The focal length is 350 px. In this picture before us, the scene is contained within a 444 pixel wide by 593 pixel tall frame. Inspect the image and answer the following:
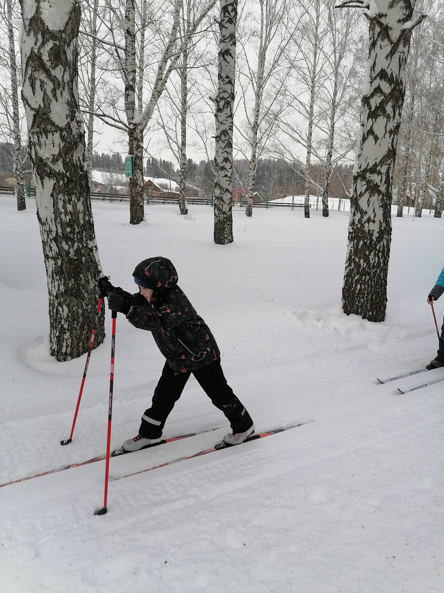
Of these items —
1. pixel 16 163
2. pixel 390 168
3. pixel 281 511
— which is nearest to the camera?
pixel 281 511

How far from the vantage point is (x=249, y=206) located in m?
20.0

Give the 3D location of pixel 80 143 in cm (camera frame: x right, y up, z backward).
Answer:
(-151, 163, -374)

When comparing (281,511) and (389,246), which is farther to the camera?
(389,246)

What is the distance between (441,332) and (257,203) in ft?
100

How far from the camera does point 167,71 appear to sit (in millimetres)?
8578

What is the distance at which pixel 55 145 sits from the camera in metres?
3.56

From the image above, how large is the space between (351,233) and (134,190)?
26.8 feet

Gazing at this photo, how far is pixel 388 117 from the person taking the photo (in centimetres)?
486

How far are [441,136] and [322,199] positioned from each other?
8173mm

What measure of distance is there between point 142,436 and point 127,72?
10248mm

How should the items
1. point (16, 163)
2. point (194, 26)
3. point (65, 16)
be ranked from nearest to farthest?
point (65, 16) < point (194, 26) < point (16, 163)

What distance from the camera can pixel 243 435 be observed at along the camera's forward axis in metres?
3.01

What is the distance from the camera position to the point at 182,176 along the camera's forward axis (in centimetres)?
1811

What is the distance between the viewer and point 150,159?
38.6 metres

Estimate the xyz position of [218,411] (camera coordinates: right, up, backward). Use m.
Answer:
(-0.04, -1.16, -3.54)

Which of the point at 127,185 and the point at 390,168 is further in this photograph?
the point at 127,185

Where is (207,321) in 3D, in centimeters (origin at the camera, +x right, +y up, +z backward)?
(-21, -37, -508)

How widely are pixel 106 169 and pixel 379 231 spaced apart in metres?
83.7

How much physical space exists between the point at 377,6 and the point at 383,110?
135cm

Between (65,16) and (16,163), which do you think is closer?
(65,16)

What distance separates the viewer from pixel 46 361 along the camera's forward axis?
396cm

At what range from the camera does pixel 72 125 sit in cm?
362
